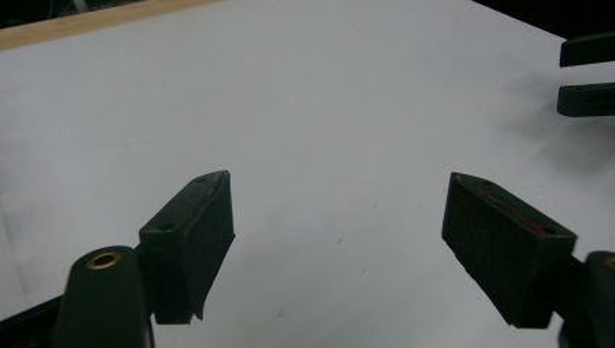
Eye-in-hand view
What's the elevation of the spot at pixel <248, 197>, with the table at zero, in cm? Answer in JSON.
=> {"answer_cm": 0.0}
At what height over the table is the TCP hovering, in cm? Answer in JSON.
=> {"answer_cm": 7.8}
